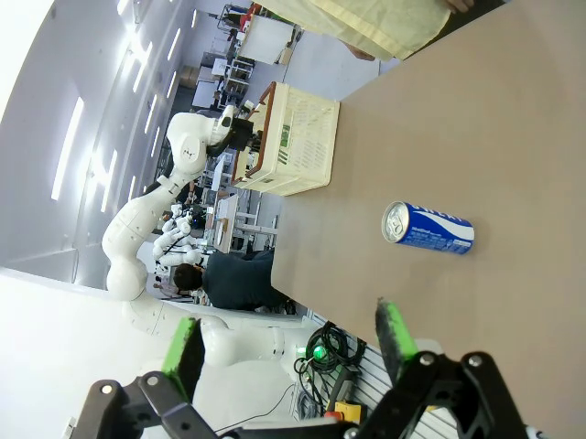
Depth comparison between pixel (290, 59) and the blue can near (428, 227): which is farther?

pixel (290, 59)

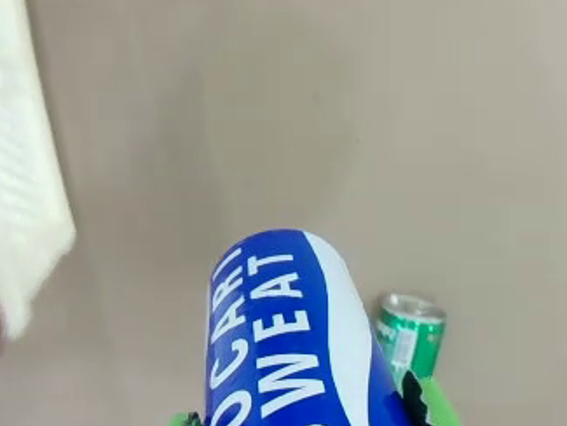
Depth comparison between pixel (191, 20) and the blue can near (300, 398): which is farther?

pixel (191, 20)

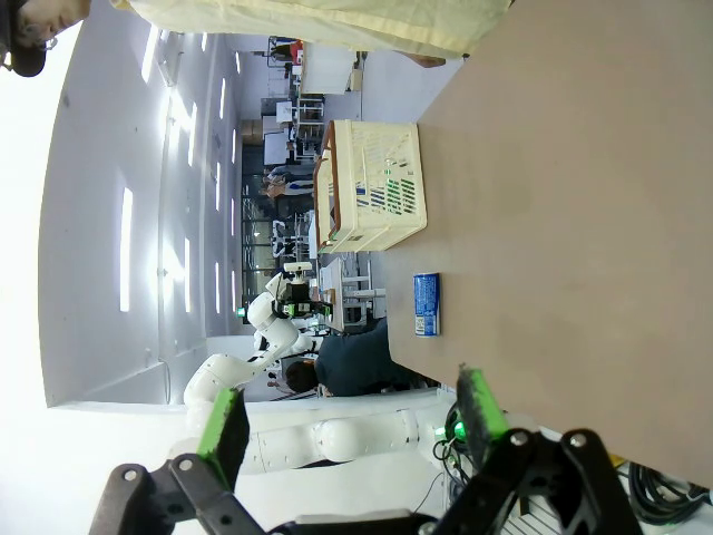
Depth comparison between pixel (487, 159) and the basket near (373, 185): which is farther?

basket near (373, 185)

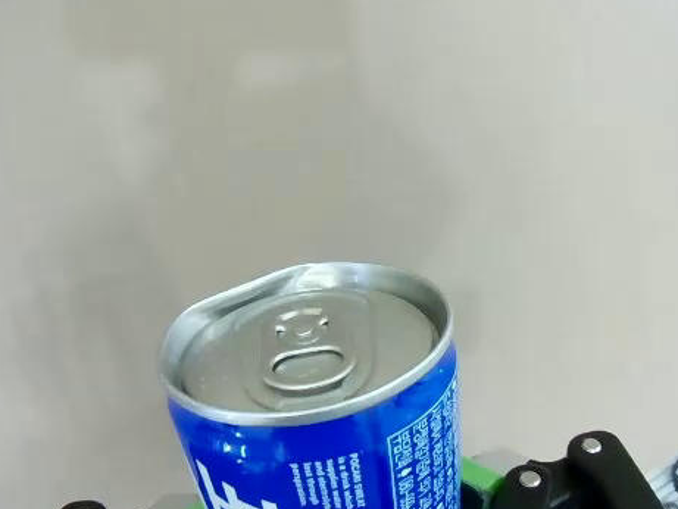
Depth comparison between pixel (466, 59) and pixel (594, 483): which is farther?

pixel (466, 59)

